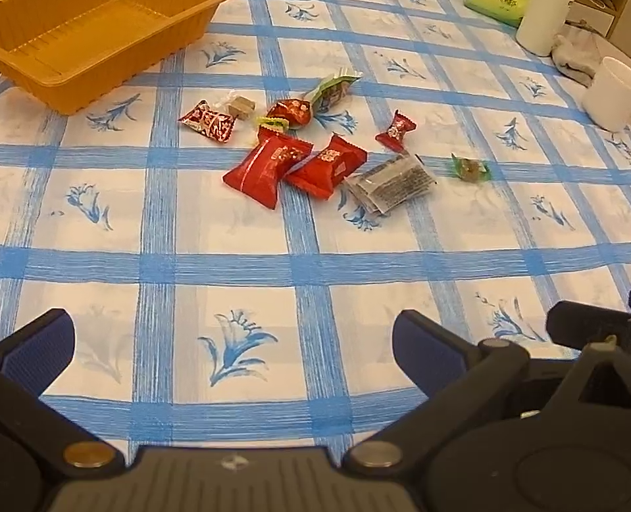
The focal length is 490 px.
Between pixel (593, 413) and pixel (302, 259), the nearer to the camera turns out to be pixel (593, 413).
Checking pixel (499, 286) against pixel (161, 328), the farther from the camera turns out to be pixel (499, 286).
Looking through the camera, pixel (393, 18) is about sixty-seven centimetres away.
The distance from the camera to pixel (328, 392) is thirty-two centimetres.
